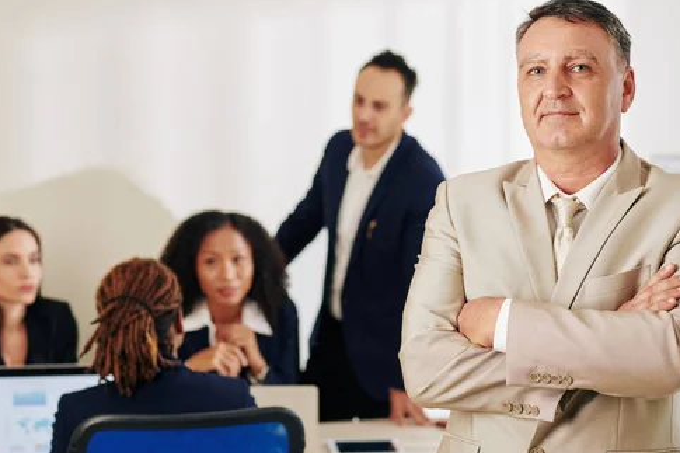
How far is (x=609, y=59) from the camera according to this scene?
6.75 feet

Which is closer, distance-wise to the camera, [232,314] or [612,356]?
[612,356]

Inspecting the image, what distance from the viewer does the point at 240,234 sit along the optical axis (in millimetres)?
3918

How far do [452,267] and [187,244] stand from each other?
1.89 metres

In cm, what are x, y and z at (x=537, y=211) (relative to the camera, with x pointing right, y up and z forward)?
(34, 3, 205)

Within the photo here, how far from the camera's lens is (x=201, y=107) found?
3991 millimetres

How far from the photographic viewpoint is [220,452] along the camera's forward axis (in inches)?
94.7

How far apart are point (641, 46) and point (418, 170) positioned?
1.14 metres

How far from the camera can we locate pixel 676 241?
1990mm

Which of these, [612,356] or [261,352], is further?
[261,352]

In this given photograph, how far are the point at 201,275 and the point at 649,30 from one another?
2006 mm

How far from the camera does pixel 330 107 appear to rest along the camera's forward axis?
4116 mm

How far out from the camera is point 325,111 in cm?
412

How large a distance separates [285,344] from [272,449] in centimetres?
151

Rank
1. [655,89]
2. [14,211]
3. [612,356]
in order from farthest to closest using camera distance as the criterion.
[655,89]
[14,211]
[612,356]

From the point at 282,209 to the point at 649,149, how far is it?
4.88 ft

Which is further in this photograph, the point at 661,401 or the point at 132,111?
the point at 132,111

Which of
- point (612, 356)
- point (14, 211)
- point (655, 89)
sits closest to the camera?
point (612, 356)

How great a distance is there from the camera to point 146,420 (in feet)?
7.65

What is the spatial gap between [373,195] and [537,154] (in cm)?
190

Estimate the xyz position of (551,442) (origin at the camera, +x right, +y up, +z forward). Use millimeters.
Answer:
(350, -357, 1960)

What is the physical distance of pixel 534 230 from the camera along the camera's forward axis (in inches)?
79.9

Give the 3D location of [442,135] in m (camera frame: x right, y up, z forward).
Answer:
(0.37, 0.33, 4.28)
